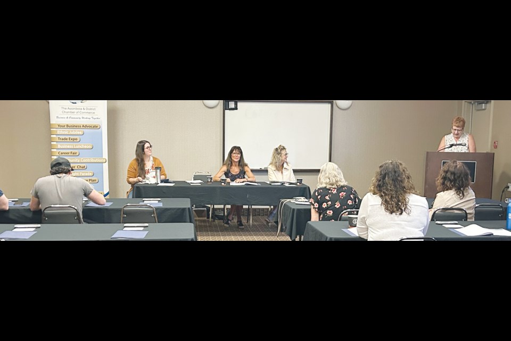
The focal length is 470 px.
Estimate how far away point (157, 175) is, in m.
6.43
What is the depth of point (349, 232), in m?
3.46
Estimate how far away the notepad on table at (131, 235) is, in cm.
324.6
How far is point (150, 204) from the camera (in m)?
4.90
